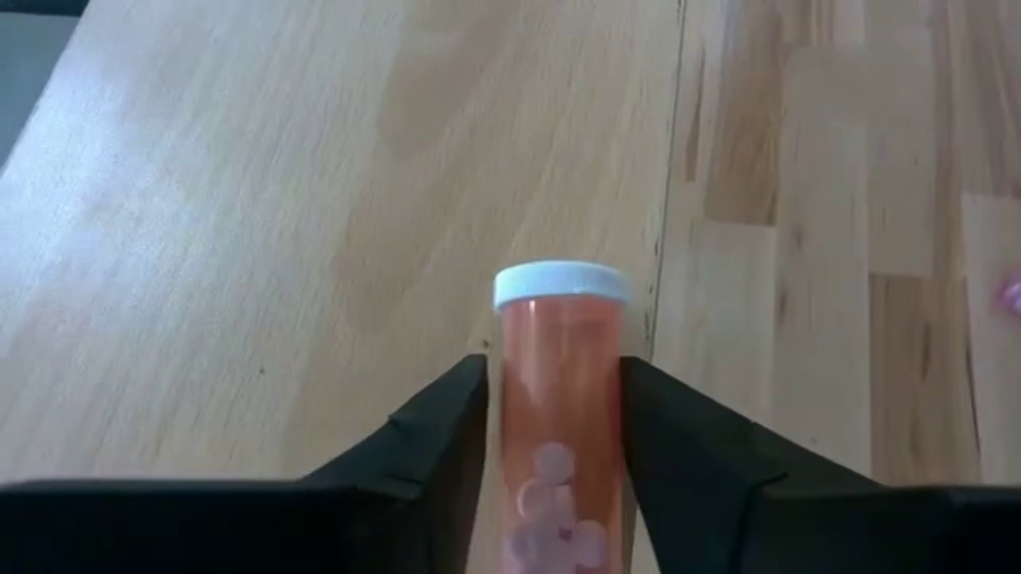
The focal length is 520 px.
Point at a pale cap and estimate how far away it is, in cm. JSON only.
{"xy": [560, 283], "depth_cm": 9.3}
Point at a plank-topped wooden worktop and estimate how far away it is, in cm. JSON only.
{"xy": [844, 239], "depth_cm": 26.4}
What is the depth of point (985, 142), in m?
0.27
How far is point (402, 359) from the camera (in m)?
0.12
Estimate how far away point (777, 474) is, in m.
0.06
